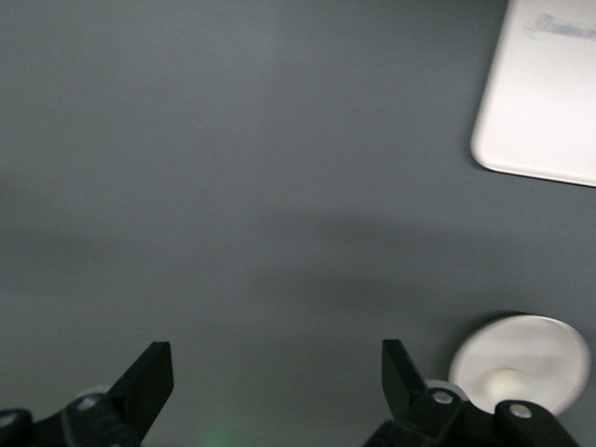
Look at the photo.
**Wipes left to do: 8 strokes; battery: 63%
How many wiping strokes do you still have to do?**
8 strokes

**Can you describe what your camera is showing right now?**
Two black gripper fingers reach over a plain grey surface, with a round white object at the lower right and a white object with a rounded corner at the upper right.

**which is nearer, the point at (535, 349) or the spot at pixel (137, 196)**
spot at pixel (137, 196)

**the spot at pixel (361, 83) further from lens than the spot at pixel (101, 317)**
No

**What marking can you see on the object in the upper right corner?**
Faint, blurry grey lettering

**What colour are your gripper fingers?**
Black

